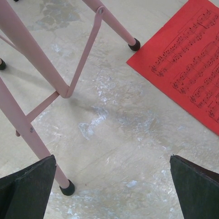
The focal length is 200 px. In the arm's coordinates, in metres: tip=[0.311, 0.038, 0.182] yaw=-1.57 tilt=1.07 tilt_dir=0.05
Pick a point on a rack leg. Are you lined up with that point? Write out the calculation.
Rack leg: pixel (0, 89)
Spot straight below the gripper: (121, 171)
Error right in the picture ≈ -0.081 m
Error up in the picture ≈ 0.049 m
Picture right, in the arm's axes = (cos(yaw), sin(yaw)) = (cos(-1.57), sin(-1.57)) = (0.001, -1.000)
Picture up, in the arm's axes = (-sin(yaw), cos(yaw)) = (1.000, 0.001)
Move = error right × picture right + error up × picture up = -0.081 × (0.001, -1.000) + 0.049 × (1.000, 0.001) = (0.049, 0.081) m
New position = tip + move = (0.311, 0.038) + (0.049, 0.081) = (0.360, 0.119) m
Distance to move = √(0.049² + 0.081²) = 0.095 m
Lined up (within 0.02 m)? 0.095 ≥ 0.02, so no
